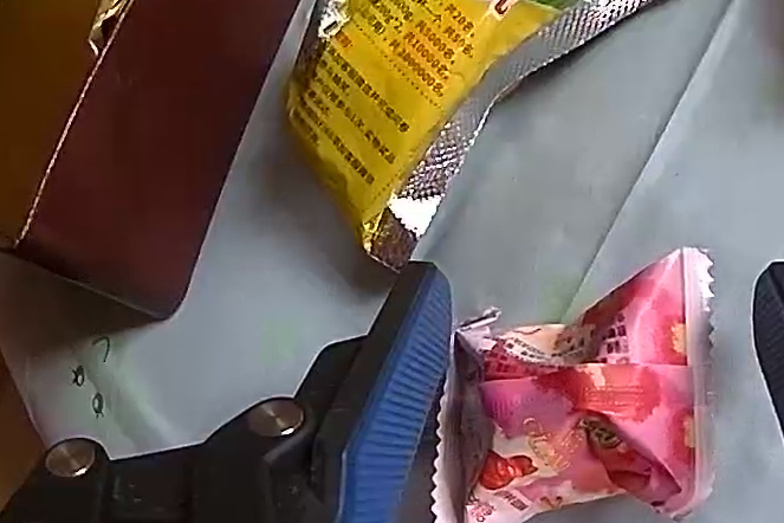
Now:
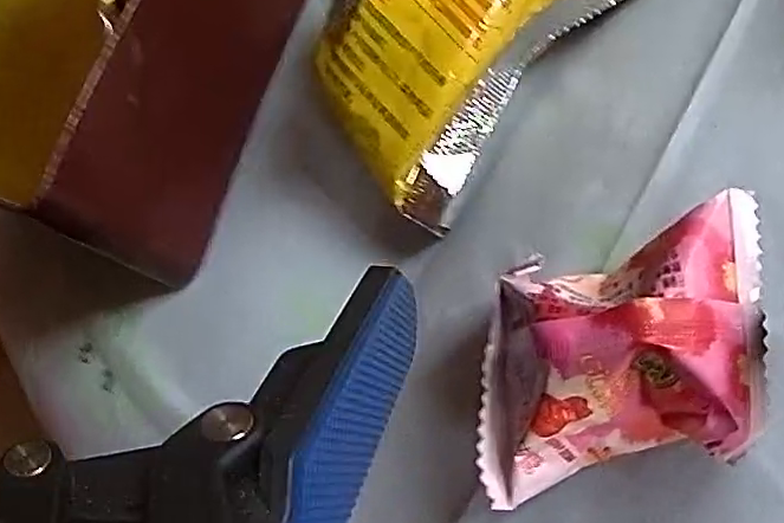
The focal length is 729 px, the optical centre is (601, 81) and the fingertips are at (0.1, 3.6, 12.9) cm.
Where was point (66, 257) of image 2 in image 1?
[56, 286]
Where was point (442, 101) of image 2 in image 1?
[406, 146]
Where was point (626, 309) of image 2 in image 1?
[569, 373]
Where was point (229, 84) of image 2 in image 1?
[211, 116]
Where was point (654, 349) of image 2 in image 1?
[595, 415]
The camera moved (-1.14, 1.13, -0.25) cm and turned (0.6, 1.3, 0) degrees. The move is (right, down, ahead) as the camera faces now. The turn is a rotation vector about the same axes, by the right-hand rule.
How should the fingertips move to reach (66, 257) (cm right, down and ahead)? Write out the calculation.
Same point in image 1: (56, 286)
Lens distortion: too large to triangulate
Depth ≈ 18.6 cm
Right of the camera ≈ -17.5 cm
Down from the camera ≈ 5.7 cm
Offset = (right, down, depth) - fingertips = (-17.5, 5.7, 18.6) - (0.1, 3.6, 12.9) = (-17.6, 2.1, 5.7) cm
Between the fingers? no
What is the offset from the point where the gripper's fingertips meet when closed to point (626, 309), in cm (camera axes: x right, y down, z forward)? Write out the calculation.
Same point in image 1: (569, 373)
Lens distortion: large, but it has little effect on this depth
With the camera's turn undone = (569, 373) rotated by (-0.6, -1.3, 0) degrees = (552, 382)
Shift in x = 552 - 626 = -74 px
Pixels from centre = 552 - 601 = -49 px
Depth = (focal length · move right - pixels from centre · move ahead) / shift = (729 · (-1.14) - (-49) · (-0.25)) / (-74) = (-831.06 - 12.25) / (-74) = -843.31 / (-74) = 11.4 cm
Right of the camera = (x - centre x) · depth / focal length = (626 - 601) · 11.4 / 729 = 0.4 cm
Down from the camera = (y - centre y) · depth / focal length = (309 - 81) · 11.4 / 729 = 3.6 cm
Offset = (right, down, depth) - fingertips = (0.4, 3.6, 11.4) - (0.1, 3.6, 12.9) = (0.3, 0.0, -1.5) cm
Between the fingers? yes
